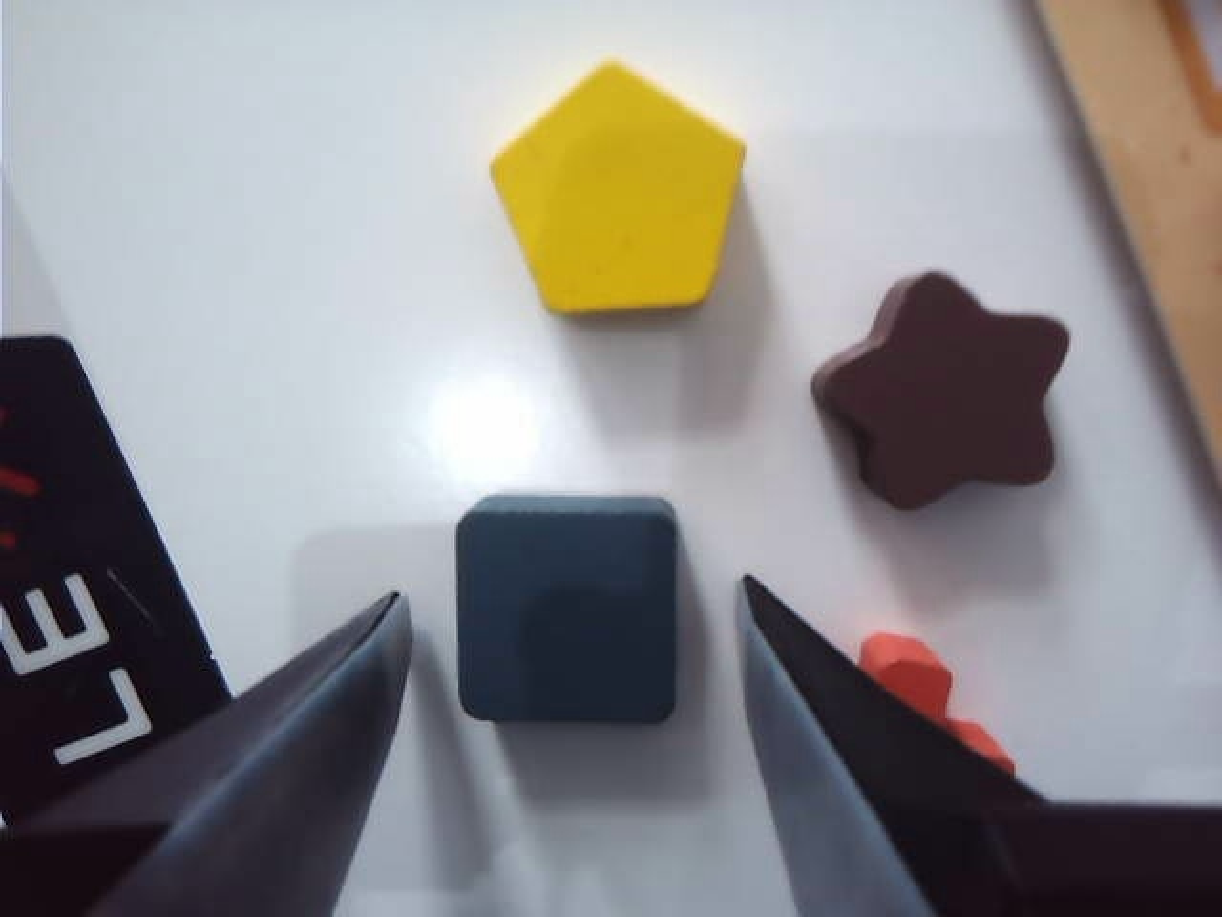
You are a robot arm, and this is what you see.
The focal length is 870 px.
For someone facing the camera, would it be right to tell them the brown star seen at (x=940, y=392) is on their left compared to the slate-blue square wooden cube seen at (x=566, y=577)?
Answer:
yes
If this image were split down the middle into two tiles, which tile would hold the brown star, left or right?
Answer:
right
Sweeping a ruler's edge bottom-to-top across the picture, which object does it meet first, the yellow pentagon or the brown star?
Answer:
the brown star
